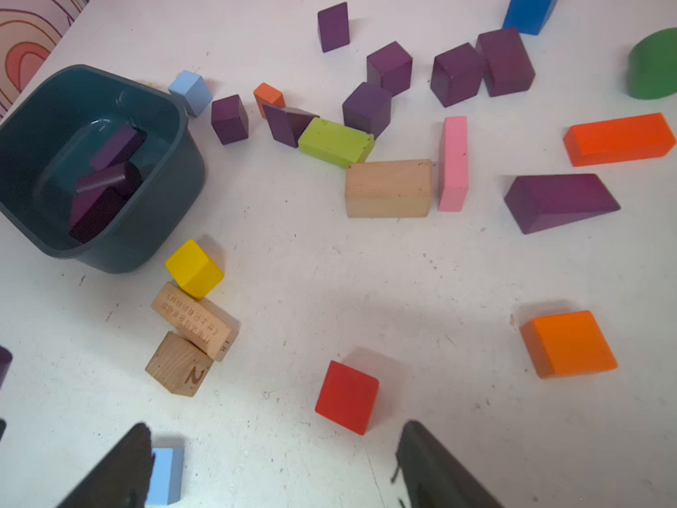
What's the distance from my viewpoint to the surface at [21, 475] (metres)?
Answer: Maybe 0.215 metres.
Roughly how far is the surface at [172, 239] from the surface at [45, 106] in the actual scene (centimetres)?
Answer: approx 23.9 centimetres
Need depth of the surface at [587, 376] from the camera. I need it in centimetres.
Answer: I'd say 22.0 centimetres.
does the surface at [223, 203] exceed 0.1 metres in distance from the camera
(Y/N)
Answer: Y
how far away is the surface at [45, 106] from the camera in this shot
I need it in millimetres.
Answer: Depth: 325 millimetres.
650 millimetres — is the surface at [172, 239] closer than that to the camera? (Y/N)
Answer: Y
